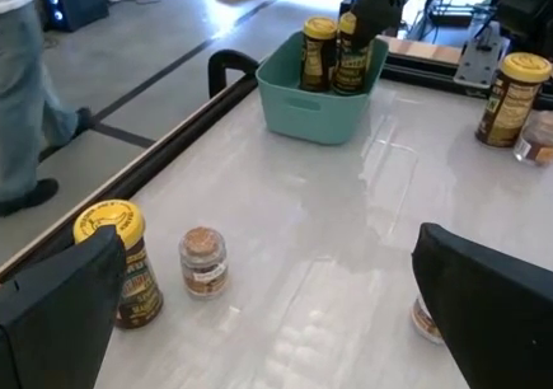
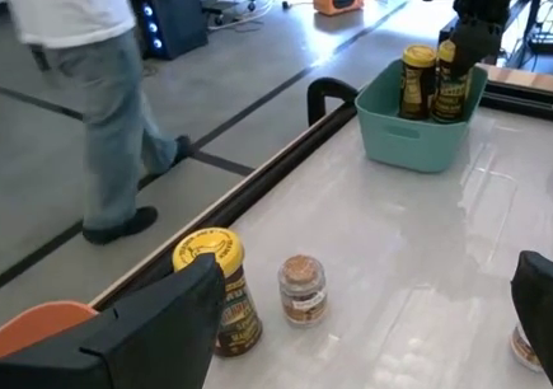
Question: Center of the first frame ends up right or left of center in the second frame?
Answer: Right

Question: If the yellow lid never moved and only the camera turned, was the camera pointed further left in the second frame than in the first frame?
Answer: Yes

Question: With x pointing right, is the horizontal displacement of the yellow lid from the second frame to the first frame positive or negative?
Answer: Negative

